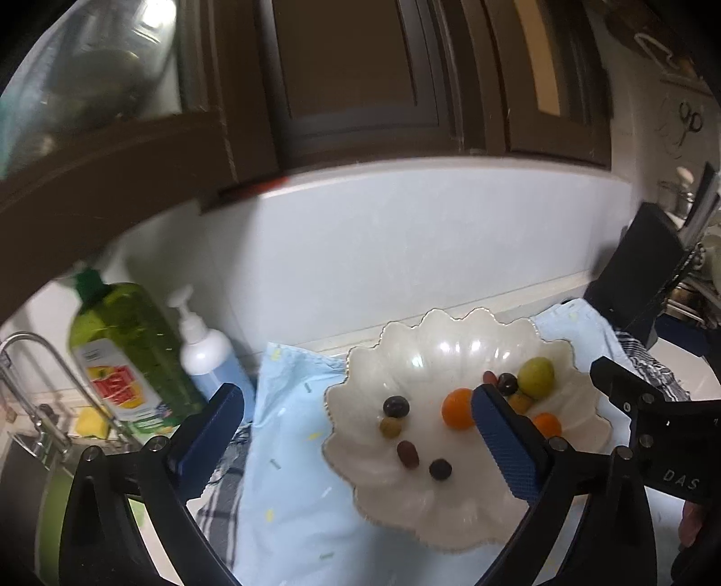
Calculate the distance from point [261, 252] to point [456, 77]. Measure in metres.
0.394 metres
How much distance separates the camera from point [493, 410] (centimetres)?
8.8 centimetres
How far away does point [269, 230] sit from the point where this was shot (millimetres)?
263 millimetres
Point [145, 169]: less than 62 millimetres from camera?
no
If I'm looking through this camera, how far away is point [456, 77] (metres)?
0.300 metres
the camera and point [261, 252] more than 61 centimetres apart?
no
